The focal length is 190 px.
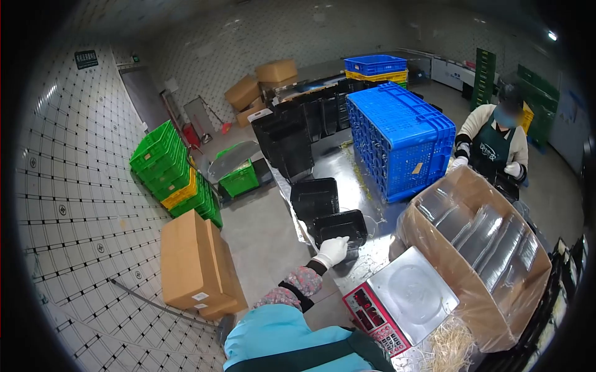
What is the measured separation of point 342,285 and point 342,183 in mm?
517

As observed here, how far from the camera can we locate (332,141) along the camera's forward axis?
4.143 ft

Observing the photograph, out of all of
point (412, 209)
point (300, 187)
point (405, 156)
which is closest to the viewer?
point (412, 209)

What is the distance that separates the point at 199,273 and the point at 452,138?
4.912 ft

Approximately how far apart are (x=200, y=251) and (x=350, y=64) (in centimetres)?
207.2

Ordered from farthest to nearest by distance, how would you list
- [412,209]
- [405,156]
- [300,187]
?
[300,187] > [405,156] > [412,209]

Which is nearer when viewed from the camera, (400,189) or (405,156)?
(405,156)

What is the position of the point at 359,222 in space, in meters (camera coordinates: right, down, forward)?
(0.198, 0.140, 0.668)

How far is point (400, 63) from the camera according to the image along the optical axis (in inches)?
58.20

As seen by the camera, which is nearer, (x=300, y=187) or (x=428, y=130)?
(x=428, y=130)

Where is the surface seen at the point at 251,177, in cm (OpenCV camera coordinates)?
(-56.1, -6.9, 194.5)

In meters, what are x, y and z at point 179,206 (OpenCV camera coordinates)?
(-1.165, 0.213, 1.477)

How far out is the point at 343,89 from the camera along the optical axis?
3.912ft

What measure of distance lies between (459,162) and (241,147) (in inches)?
80.17

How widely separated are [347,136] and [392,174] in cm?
65.4

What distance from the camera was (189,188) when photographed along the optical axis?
56.70 inches

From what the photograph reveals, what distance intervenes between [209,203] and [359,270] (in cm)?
161.7

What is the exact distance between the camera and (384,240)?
0.73 metres

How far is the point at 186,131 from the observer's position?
2.91 m

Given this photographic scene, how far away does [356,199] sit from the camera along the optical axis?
89.9 centimetres

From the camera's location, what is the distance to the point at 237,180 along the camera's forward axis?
1.89 m

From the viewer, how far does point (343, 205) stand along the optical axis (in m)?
0.88

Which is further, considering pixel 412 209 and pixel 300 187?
pixel 300 187
